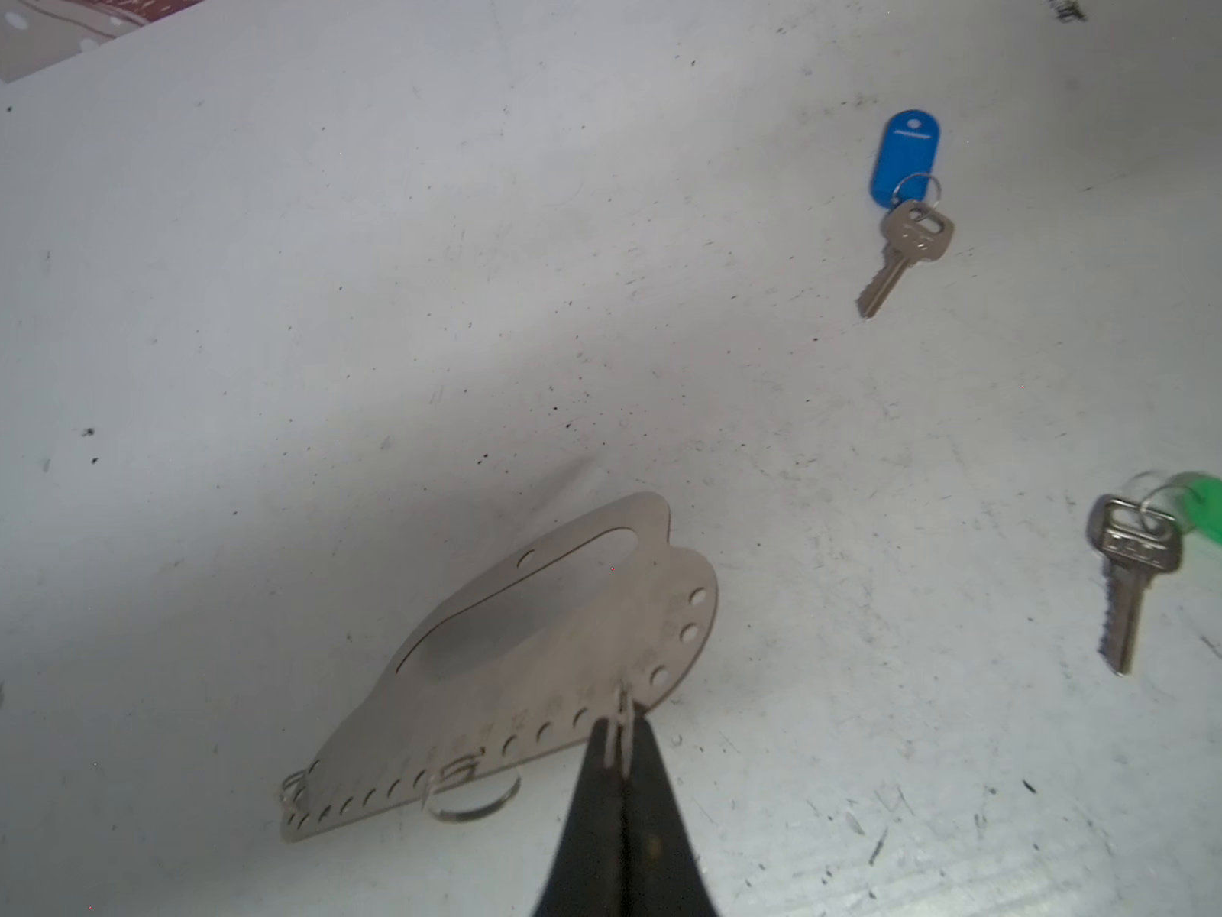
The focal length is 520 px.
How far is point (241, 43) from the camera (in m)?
0.310
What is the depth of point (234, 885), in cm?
18.5
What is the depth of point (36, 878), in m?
0.196
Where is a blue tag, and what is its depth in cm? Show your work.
Position in the image: (908, 144)
Edge pixels: (878, 153), (932, 166)
Apparent size = √((932 − 878)² + (166 − 153)²) = 56 px
Real size ≈ 2.2 cm
Distance = focal length × real size / apparent size = 520 × 2.2 / 56 = 20.4 cm
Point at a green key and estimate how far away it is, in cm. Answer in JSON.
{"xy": [1213, 498], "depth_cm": 16.9}
